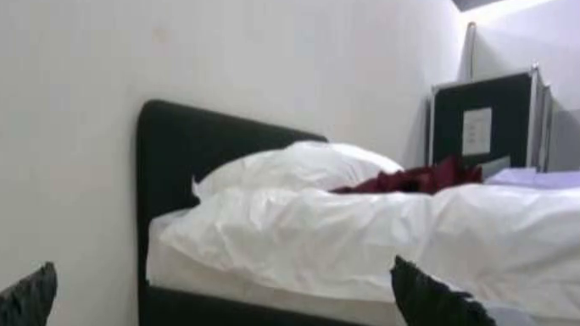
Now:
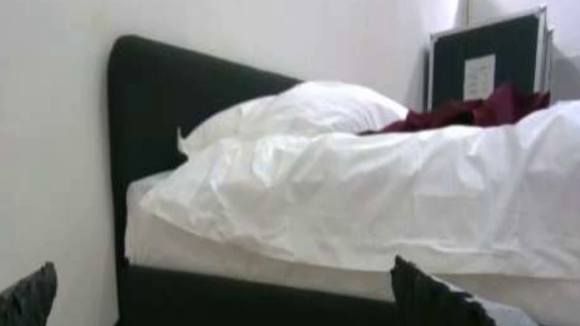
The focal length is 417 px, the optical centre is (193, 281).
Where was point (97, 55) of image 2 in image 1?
[129, 115]
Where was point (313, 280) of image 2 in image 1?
[292, 304]
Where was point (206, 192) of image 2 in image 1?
[212, 231]
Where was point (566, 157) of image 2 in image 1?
[460, 223]
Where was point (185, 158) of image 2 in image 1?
[198, 201]
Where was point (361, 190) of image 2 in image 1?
[327, 237]
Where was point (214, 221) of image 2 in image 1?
[218, 254]
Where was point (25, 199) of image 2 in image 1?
[69, 230]
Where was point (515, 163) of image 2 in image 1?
[428, 225]
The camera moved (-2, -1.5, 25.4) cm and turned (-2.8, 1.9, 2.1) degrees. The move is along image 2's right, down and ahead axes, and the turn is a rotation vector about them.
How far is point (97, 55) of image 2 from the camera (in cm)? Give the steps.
In image 1: (129, 115)
Lens distortion: small, but non-square pixels can throw off triangulation
Depth ≈ 118.5 cm
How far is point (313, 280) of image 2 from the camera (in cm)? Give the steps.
In image 1: (292, 304)
Lens distortion: small
Without the rotation = (292, 304) rotated by (2.8, -1.9, -2.1) degrees = (278, 280)
Parallax in x = 278 - 313 = -35 px
Pixels from centre = 278 - 193 = 85 px
Depth = (focal length × move right - pixels from centre × move ahead) / parallax = (417 × (-2) - 85 × 25.4) / (-35) = (-834 - 2159) / (-35) = -2993 / (-35) = 85.5 cm
